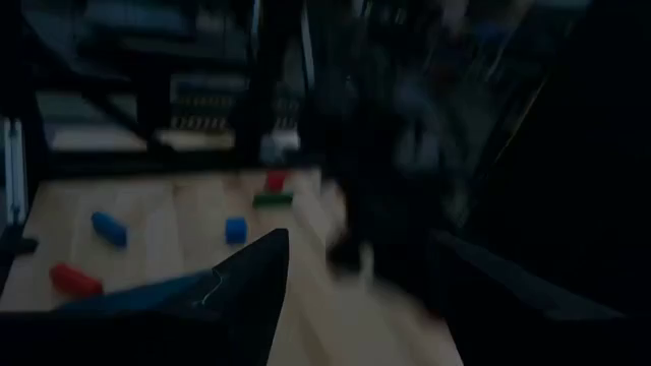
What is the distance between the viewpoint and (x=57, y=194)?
0.535 meters

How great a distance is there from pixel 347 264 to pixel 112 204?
0.483 metres

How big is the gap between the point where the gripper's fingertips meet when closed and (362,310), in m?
0.412

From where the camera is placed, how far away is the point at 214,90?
982mm

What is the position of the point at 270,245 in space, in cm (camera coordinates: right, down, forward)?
(-1.6, 1.7, 9.0)

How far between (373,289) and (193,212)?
331mm

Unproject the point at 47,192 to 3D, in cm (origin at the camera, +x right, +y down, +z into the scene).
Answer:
(-45.7, 1.3, 53.2)

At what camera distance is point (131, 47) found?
2.724ft

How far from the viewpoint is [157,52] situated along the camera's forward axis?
33.42 inches

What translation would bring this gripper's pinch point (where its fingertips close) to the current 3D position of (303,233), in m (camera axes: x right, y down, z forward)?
(-0.055, 0.070, 0.488)

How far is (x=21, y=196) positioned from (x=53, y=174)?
89 mm

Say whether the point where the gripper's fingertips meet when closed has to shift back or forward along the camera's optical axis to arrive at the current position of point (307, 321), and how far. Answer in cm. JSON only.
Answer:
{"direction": "forward", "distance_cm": 33.7}

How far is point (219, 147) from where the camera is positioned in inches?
29.19

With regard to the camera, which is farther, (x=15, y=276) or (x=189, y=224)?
(x=189, y=224)

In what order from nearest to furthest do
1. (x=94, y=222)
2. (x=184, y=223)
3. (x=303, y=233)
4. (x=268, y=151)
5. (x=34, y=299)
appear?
(x=34, y=299) → (x=94, y=222) → (x=184, y=223) → (x=303, y=233) → (x=268, y=151)

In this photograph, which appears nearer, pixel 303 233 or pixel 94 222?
pixel 94 222

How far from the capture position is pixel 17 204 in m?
0.476

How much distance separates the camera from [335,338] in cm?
43.5

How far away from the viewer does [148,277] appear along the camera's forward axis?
44.6cm

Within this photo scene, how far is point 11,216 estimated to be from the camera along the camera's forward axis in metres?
0.469

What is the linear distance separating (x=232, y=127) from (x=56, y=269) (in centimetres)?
39.1

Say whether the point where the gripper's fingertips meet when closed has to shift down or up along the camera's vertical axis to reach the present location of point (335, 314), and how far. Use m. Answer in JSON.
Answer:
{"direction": "down", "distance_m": 0.166}

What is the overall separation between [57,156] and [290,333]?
1.730 feet

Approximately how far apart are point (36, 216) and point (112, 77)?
0.483m

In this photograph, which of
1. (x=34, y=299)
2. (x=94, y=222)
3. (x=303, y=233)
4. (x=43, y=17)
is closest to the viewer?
(x=34, y=299)

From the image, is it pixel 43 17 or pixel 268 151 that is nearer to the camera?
pixel 268 151

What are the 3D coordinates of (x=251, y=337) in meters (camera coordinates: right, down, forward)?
(-0.017, 0.033, 0.071)
